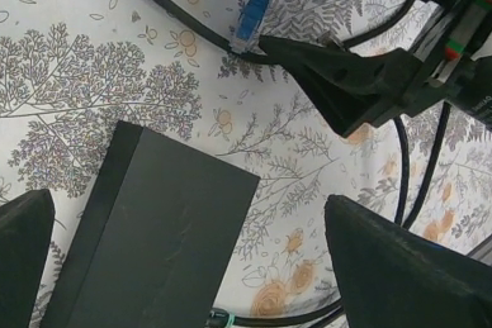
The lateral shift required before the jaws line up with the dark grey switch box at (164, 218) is 1.4 centimetres to the left.
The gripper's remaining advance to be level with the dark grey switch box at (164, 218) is 6.4 centimetres.
